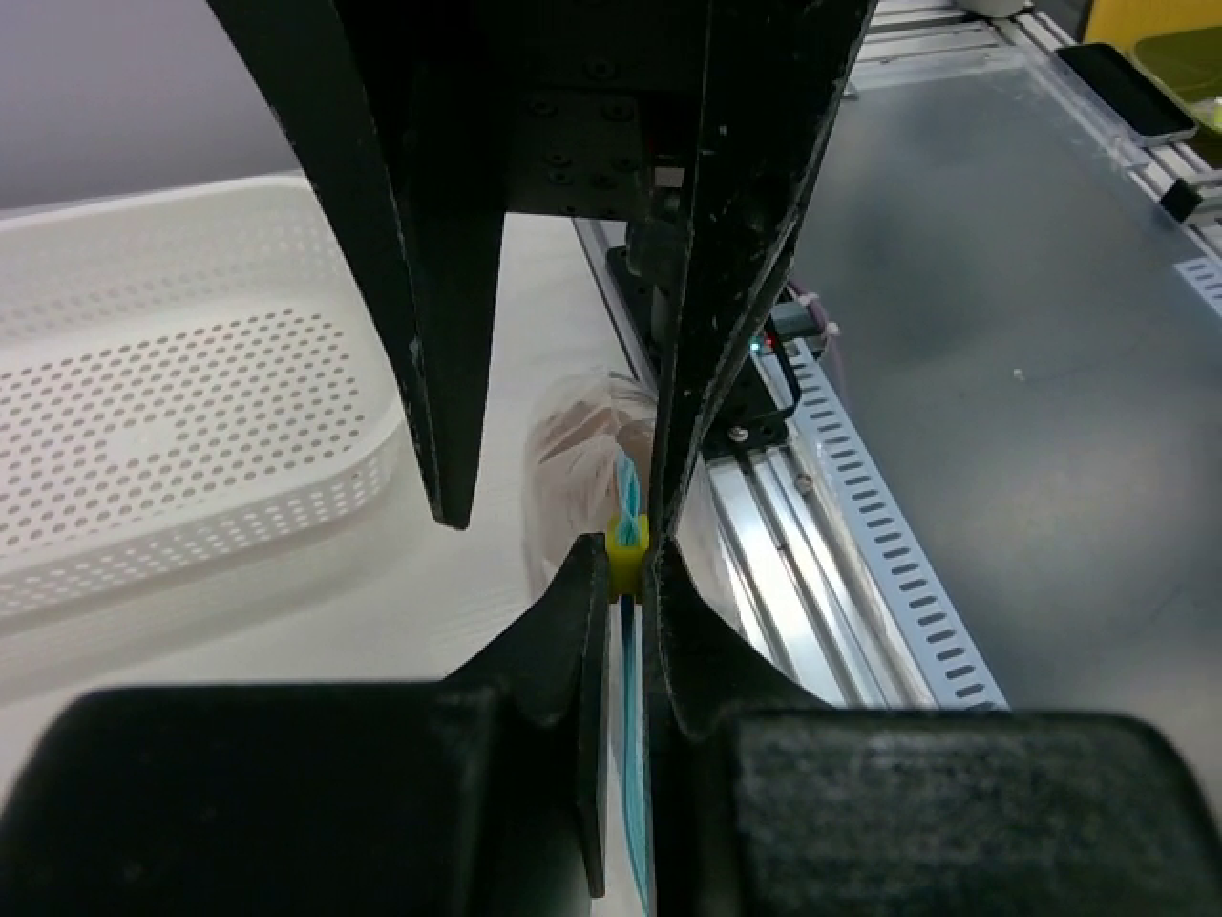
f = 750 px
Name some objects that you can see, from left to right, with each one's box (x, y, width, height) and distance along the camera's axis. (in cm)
- white plastic basket: [0, 178, 403, 445]; 49.2 cm
- black smartphone: [1054, 42, 143, 103]; 70.2 cm

